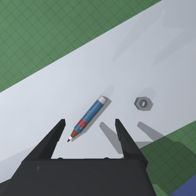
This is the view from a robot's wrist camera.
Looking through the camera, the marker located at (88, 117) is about 0.20 m away.
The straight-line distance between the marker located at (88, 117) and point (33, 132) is 0.13 m.
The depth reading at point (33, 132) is 0.23 m.
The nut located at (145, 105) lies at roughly 0.21 m from the camera.
